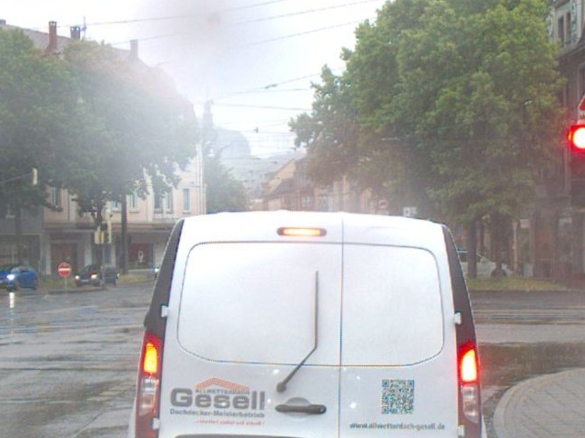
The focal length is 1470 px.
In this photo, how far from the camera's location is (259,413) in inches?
268

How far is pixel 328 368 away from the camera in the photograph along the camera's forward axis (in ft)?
22.3

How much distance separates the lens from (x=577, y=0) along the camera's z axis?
39.3 feet

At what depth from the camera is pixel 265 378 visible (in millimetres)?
6803

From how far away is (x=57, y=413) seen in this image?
6.75 metres

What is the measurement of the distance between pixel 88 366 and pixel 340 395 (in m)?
1.18

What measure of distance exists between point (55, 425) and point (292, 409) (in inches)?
43.3

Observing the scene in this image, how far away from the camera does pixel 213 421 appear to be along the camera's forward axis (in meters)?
6.83

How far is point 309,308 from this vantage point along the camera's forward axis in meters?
6.83

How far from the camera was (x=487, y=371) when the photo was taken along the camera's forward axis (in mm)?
6883

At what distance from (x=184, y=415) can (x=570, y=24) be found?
21.0 feet

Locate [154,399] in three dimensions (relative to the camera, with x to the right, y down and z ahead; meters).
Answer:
(-0.64, 0.80, 6.79)

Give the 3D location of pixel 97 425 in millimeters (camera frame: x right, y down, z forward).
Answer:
(-901, 915, 6790)

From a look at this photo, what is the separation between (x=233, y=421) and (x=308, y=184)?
3.64 ft

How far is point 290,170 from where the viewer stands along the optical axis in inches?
272

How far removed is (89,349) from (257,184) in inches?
42.2

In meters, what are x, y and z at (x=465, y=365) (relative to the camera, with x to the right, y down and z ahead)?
(0.81, 0.65, 6.82)
